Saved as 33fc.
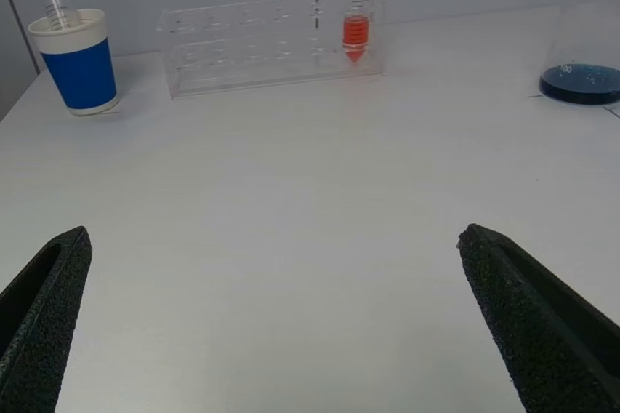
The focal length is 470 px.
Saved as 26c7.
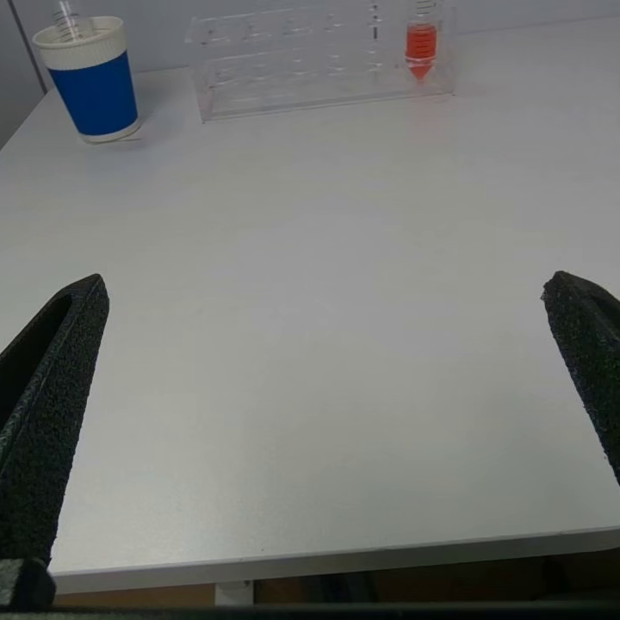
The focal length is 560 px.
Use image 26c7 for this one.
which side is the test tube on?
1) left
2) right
2)
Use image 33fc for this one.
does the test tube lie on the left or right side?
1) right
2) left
2)
